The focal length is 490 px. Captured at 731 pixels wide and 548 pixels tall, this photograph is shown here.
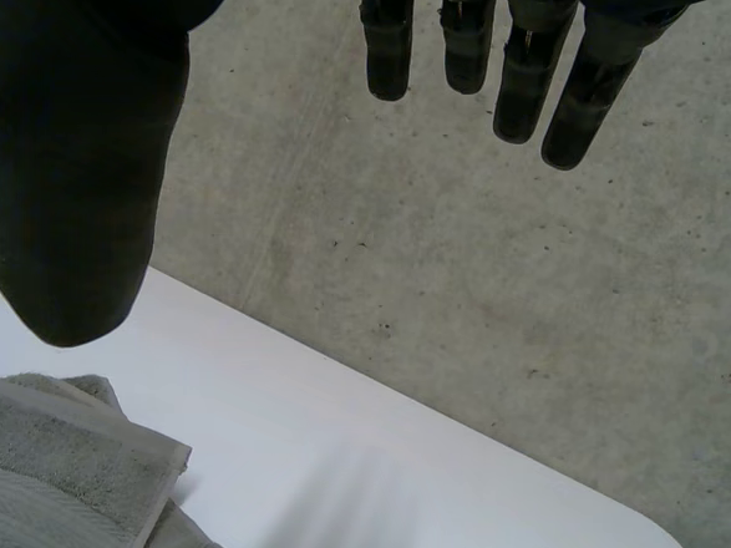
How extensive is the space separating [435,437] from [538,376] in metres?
0.16

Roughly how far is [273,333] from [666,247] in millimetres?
524

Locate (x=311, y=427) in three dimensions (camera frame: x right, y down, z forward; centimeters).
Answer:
(-5.9, 16.9, 54.0)

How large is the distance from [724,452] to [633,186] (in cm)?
34.9

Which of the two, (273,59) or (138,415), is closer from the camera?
(138,415)

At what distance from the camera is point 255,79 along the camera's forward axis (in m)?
0.69

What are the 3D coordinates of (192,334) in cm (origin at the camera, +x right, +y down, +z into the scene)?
(-21.8, 7.6, 62.1)

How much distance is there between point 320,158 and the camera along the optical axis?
67.9 centimetres

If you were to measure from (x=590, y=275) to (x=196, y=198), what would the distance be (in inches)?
22.07

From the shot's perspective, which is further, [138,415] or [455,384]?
[455,384]

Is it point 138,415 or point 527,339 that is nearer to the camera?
point 138,415

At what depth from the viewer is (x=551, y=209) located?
0.61 m

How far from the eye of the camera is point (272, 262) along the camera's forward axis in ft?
2.35

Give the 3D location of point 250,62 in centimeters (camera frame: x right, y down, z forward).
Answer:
(-16.1, -29.7, 68.6)

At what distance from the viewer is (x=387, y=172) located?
659 millimetres

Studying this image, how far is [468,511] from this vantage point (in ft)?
1.69

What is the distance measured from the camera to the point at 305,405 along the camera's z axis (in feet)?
1.87

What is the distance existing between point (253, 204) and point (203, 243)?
0.10 metres

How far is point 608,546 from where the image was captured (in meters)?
0.55

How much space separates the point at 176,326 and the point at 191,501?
10.98 inches

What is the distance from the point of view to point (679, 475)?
2.016ft
